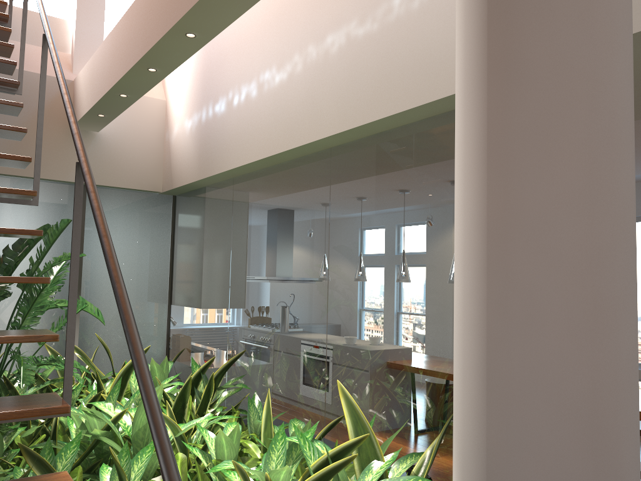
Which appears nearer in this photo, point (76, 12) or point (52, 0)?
point (76, 12)

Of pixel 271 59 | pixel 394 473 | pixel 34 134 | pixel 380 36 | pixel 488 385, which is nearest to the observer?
pixel 488 385

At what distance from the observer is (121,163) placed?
15.3 feet

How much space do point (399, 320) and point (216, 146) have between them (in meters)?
2.08

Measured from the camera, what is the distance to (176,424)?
259 cm

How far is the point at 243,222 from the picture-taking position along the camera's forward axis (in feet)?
12.7

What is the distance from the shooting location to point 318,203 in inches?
124

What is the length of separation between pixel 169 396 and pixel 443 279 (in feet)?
6.48

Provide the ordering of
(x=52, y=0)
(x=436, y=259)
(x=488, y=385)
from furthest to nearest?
(x=52, y=0) > (x=436, y=259) > (x=488, y=385)

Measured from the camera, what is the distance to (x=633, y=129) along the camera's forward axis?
102 centimetres

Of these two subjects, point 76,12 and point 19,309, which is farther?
point 76,12

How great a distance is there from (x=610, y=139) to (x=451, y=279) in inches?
55.4

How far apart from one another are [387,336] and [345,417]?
0.68 metres

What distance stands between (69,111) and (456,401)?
1.44 m

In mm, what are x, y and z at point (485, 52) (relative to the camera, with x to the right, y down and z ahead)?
(302, -344, 1018)

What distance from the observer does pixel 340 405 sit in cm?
287

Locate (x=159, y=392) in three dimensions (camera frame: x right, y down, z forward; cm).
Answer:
(-71, 67, 245)

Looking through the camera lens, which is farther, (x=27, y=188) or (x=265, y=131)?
(x=27, y=188)

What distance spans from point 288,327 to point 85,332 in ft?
6.99

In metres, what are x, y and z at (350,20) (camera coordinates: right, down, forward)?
(0.15, -1.09, 2.75)

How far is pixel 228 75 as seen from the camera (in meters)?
3.89

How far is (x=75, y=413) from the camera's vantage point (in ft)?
8.29

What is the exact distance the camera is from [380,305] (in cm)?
266
